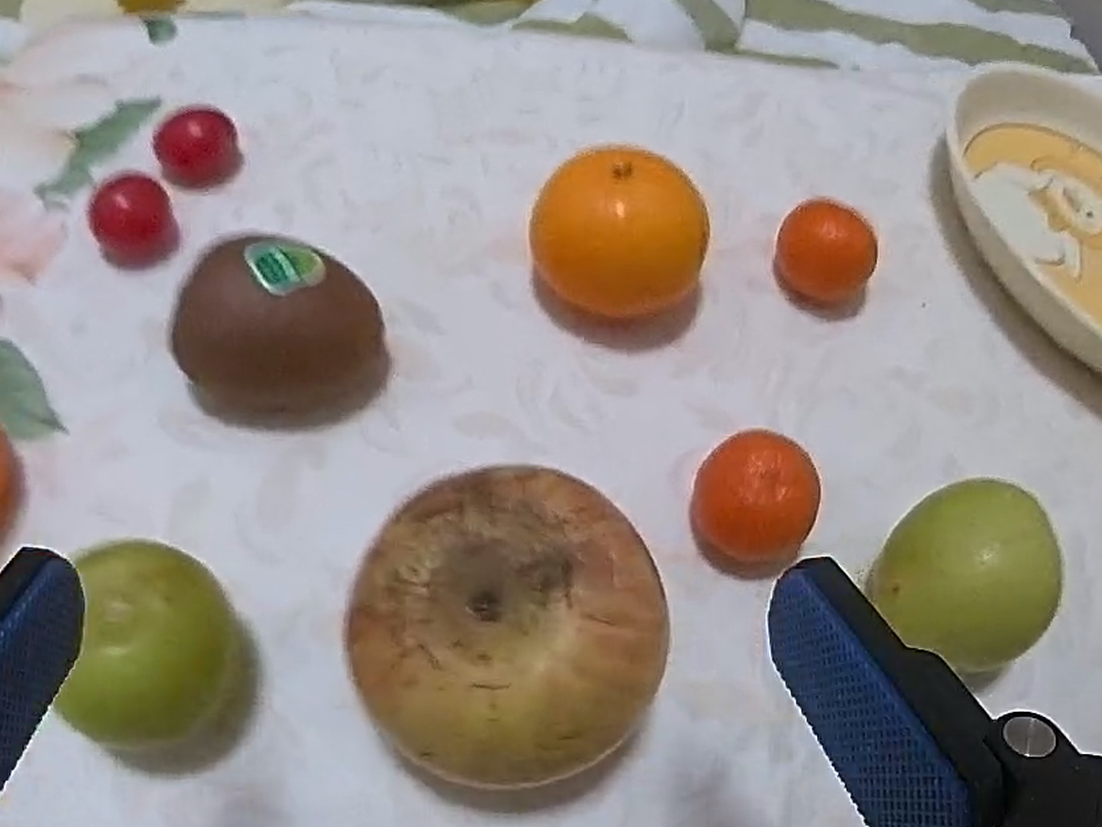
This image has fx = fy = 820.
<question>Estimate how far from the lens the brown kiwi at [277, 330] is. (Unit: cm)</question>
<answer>22.7cm</answer>
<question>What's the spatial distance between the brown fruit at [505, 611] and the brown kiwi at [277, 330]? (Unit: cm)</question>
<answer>10.7cm</answer>
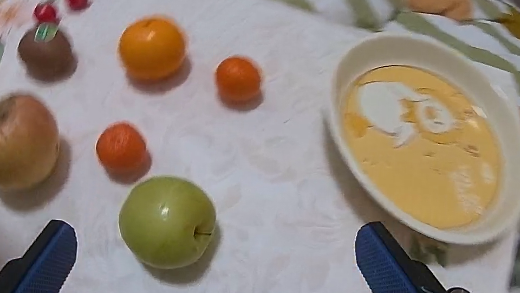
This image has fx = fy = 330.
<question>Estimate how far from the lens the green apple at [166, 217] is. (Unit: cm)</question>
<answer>16.5cm</answer>
